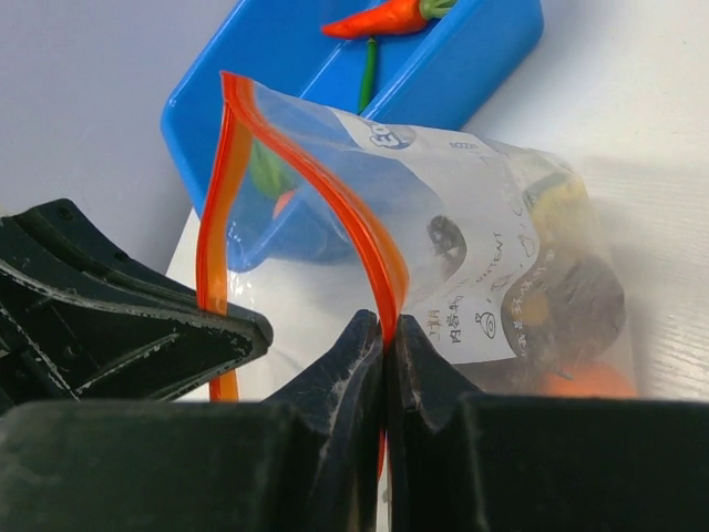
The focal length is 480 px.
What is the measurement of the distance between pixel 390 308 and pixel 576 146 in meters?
0.351

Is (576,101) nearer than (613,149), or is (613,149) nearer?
(613,149)

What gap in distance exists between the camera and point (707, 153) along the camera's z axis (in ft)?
1.093

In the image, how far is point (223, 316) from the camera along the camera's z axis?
0.211 m

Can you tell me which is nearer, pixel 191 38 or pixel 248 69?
pixel 248 69

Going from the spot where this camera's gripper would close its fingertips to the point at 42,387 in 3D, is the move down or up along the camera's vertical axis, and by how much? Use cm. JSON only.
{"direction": "down", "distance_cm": 3.3}

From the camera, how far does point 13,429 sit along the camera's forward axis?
0.117 ft

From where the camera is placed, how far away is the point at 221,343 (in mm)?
212

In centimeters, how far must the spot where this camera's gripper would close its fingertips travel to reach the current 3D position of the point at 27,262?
15.2

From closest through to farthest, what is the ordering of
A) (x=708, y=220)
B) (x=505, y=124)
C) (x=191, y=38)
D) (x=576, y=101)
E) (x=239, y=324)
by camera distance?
1. (x=239, y=324)
2. (x=708, y=220)
3. (x=576, y=101)
4. (x=505, y=124)
5. (x=191, y=38)

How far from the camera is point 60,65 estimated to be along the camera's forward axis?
615 mm

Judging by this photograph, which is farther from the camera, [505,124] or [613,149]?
[505,124]

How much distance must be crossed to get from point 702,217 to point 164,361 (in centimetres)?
36.1

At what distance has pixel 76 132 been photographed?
64.4cm

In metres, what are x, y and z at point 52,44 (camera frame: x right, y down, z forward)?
(-0.365, -0.269, 0.605)

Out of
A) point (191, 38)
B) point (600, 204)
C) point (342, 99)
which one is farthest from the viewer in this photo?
point (191, 38)

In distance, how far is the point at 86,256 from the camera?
22.4cm

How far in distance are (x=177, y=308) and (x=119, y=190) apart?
0.563 meters

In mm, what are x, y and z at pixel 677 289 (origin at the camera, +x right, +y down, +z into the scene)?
(232, 17, 323)

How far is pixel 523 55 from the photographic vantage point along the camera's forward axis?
44.4 centimetres

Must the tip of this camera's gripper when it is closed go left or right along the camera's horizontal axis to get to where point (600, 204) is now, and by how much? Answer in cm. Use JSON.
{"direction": "right", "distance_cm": 19.1}

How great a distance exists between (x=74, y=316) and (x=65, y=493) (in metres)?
0.204

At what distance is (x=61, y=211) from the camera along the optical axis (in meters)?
0.235

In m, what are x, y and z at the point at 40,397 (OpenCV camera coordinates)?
(-0.130, 0.055, 0.209)

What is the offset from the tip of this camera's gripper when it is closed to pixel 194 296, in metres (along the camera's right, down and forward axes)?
(-0.081, -0.004, 0.072)

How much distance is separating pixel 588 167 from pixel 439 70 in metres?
0.150

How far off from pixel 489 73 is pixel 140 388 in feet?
1.258
